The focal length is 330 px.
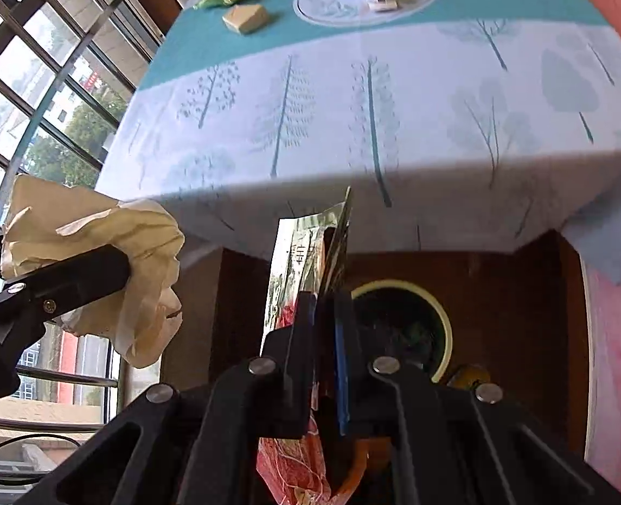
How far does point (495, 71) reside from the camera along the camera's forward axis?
0.803 ft

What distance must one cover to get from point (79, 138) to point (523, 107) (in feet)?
2.846

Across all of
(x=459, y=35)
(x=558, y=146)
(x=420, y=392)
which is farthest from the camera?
(x=459, y=35)

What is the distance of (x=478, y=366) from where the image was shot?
722 millimetres

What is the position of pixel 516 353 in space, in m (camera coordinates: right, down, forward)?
(0.509, 0.272, 0.704)

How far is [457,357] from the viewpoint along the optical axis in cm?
75.5

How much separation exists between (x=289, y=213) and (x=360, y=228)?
0.076m

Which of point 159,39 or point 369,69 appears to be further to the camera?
point 159,39

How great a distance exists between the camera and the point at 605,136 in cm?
19.2

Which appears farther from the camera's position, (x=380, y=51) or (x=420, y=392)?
(x=380, y=51)

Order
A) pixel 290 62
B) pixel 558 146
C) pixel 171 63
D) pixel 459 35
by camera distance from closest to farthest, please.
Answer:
1. pixel 558 146
2. pixel 459 35
3. pixel 290 62
4. pixel 171 63

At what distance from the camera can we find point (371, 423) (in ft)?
0.227

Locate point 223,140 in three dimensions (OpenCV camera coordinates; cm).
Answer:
(-8.9, -11.1, 31.9)

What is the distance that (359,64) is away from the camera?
11.56 inches

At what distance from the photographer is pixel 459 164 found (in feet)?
0.773

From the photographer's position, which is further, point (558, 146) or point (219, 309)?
point (219, 309)

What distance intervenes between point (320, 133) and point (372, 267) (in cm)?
65.2

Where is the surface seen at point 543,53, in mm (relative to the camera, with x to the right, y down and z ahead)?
(236, -193, 232)

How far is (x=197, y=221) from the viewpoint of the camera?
1.194 ft

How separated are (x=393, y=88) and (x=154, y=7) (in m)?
0.886

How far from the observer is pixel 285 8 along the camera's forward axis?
367 mm

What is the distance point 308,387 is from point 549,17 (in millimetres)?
439

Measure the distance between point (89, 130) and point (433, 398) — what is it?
88.9 cm
